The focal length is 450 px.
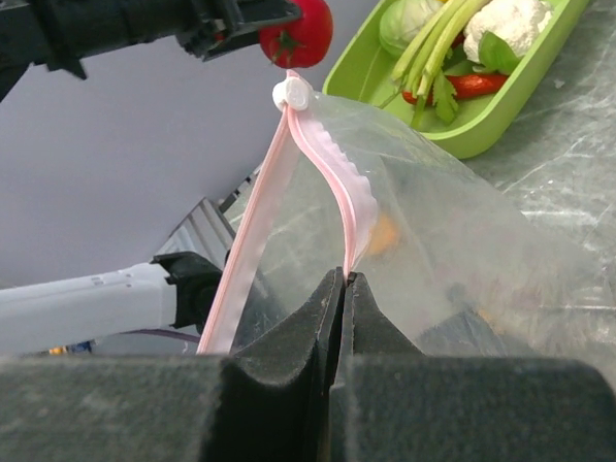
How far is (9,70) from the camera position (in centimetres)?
34.7

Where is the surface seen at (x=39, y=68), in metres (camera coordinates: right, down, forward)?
(-0.345, -0.211, 0.619)

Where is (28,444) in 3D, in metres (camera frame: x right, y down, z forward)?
(-0.018, 0.014, 0.032)

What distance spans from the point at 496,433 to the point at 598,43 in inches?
24.00

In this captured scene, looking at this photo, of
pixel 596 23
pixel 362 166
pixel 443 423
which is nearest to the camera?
pixel 443 423

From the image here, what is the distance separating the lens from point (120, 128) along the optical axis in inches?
27.55

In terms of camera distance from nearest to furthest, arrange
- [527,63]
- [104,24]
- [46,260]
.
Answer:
[104,24], [527,63], [46,260]

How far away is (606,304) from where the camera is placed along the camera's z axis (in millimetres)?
363

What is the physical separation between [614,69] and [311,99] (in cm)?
44.2

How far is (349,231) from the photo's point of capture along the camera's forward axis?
0.483 ft

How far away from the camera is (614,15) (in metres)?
0.49

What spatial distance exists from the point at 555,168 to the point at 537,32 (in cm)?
15.5

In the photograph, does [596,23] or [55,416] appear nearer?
[55,416]

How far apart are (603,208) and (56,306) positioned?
52.4cm

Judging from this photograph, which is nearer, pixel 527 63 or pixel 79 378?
pixel 79 378

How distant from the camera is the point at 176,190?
31.21 inches

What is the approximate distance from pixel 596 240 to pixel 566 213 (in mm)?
41

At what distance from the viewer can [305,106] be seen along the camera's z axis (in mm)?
200

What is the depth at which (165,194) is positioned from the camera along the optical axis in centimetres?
78.7

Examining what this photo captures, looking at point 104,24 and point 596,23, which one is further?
point 596,23

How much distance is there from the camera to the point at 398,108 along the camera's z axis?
629mm

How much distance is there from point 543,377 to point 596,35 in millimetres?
616

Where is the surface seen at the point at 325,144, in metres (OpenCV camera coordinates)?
(0.008, -0.035, 0.180)
